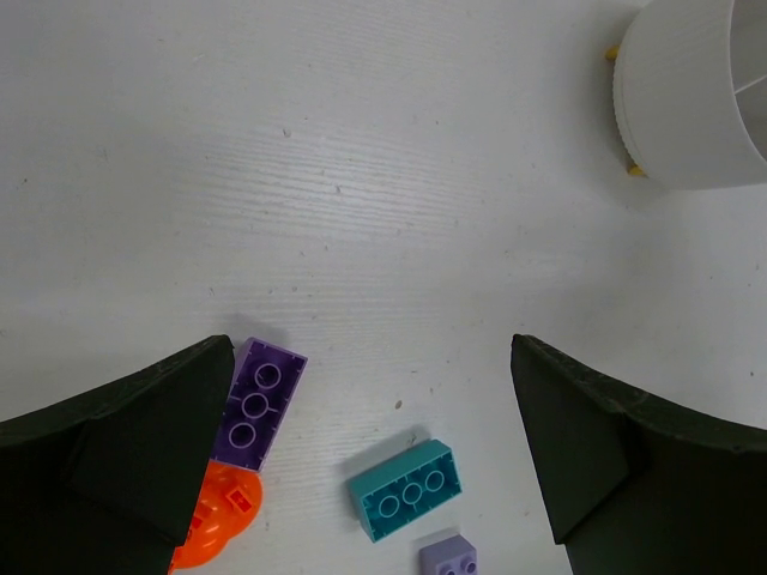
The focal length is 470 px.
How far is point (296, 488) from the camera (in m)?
0.269
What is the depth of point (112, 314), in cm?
22.4
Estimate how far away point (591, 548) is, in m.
0.093
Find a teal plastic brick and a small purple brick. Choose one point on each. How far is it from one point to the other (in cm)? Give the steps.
Teal plastic brick: at (411, 484), depth ≈ 27.7 cm
Small purple brick: at (451, 556), depth ≈ 29.9 cm
Offset across the image ≈ 6.2 cm
Depth offset = 29.9 − 27.7 = 2.2 cm
Distance = √(offset across the image² + depth offset²) = √(6.2² + 2.2²) = 6.6 cm
